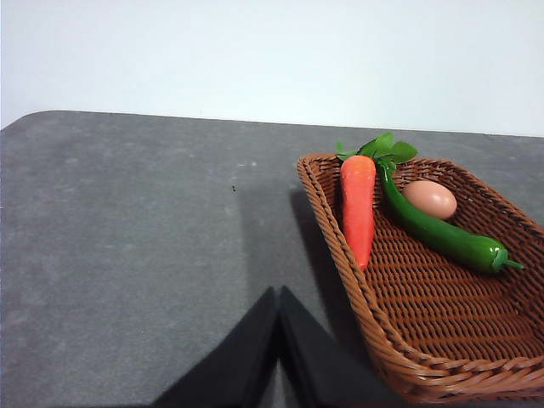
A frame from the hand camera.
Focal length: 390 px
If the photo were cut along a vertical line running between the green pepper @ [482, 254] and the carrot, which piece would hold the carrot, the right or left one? left
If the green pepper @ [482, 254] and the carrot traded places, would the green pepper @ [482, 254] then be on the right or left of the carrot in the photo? left
